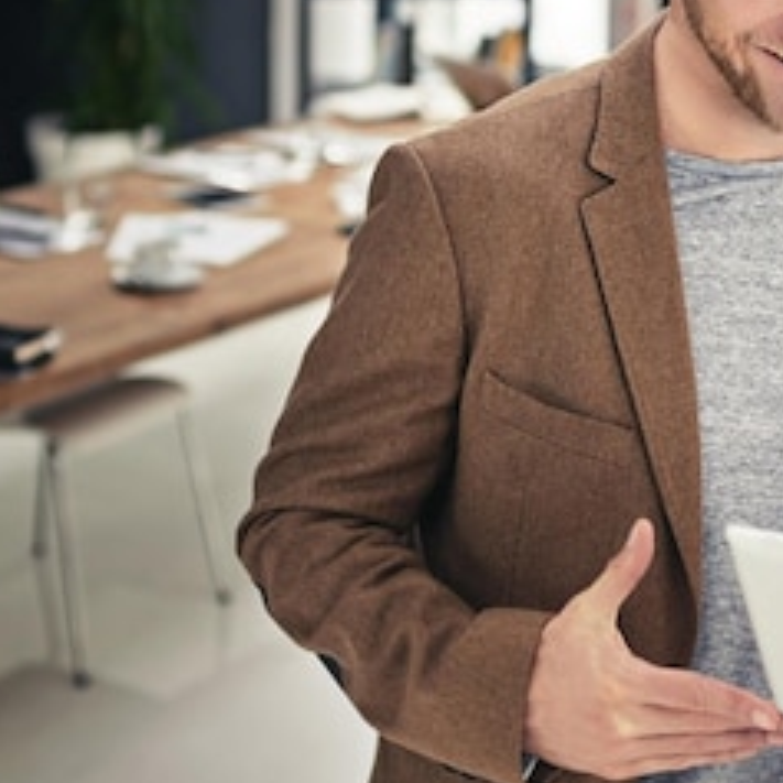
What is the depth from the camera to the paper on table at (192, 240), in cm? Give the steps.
Edges: (112, 233), (284, 235)
Actual size across the line of sight: about 37.6 cm
Size in pixels = sqrt((284 - 112)^2 + (235 - 233)^2) = 172 px
Focal length: about 2150 px
Depth = focal length * actual size / size in pixels = 2150 * 37.6 / 172 = 470.0 cm
